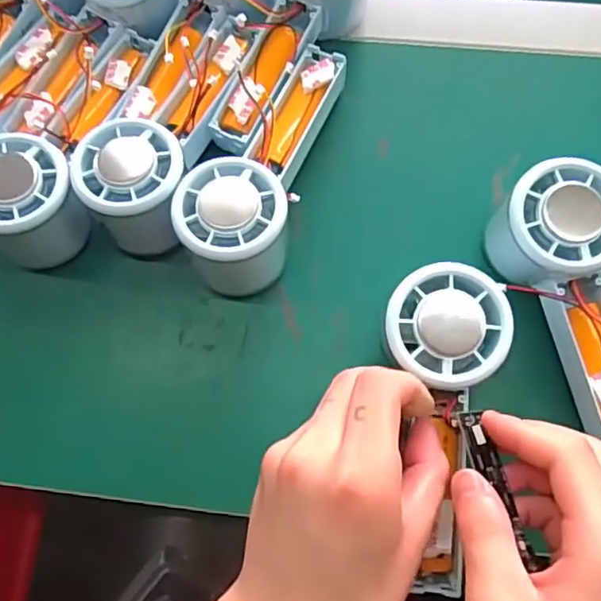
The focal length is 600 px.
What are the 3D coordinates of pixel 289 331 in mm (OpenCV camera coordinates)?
(-6, 17, 340)

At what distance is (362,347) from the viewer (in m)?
0.330

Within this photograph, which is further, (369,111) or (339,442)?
(369,111)

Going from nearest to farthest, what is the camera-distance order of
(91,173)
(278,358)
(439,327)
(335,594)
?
(335,594), (439,327), (91,173), (278,358)

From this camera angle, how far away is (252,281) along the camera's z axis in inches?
13.48

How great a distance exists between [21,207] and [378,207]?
196 millimetres

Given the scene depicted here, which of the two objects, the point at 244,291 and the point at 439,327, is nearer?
the point at 439,327

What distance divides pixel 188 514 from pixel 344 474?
17.4 cm

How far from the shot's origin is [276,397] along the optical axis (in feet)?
1.099

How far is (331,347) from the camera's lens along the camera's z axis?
33.3 cm

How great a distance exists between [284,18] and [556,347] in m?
0.245

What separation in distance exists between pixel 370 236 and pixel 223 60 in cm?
13.5

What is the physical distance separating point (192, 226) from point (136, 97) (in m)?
0.107

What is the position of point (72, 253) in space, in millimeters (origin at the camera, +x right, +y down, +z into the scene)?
(-133, -27, 348)

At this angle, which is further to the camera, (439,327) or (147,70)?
(147,70)

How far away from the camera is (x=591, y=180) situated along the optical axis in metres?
0.290

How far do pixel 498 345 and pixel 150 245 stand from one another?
7.67 inches

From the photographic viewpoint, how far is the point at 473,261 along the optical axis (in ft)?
1.112

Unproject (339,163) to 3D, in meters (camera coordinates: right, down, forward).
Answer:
(0.024, -0.085, 0.368)

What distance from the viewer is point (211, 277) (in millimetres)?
347

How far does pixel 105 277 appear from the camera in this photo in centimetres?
35.8

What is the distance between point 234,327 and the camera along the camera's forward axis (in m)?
0.343

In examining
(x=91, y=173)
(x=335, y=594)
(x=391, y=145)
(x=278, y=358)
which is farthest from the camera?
(x=391, y=145)
